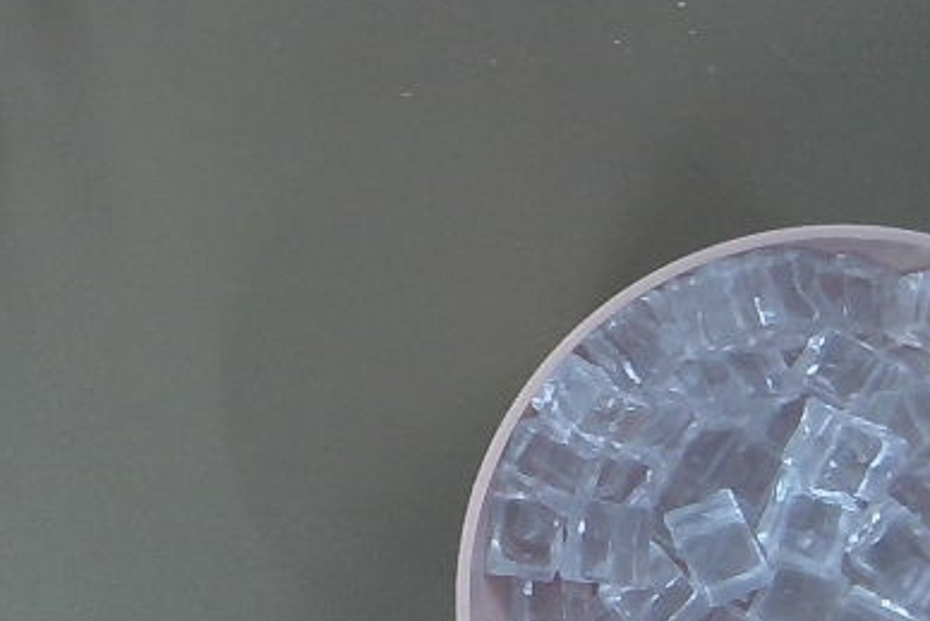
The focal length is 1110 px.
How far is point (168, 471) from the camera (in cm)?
39.7
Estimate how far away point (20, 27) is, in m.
0.40
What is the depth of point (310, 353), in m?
0.39
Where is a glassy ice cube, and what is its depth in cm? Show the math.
Position in the image: (713, 543)
Endpoints: (695, 504), (741, 596)
Span in pixels = √((741 - 695)² + (596 - 504)²) = 103 px
Actual span ≈ 3.0 cm
Depth = focal length · actual span / span in pixels = 1110 · 3.0 / 103 = 32.3 cm
